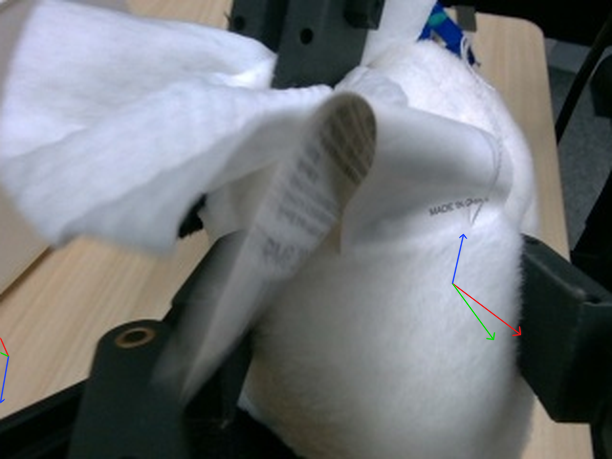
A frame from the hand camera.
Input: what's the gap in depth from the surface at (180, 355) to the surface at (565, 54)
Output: 1245 millimeters
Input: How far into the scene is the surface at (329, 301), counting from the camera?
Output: 73 millimeters
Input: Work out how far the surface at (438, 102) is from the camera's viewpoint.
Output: 73 millimeters
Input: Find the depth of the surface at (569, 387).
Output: 66 millimeters
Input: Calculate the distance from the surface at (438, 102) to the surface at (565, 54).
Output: 1595 millimeters
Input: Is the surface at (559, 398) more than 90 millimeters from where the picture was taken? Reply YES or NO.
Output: NO
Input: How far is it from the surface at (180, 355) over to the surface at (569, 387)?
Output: 63 millimeters
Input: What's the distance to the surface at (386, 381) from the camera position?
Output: 72 millimeters
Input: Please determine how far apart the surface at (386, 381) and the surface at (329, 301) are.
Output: 17 millimeters
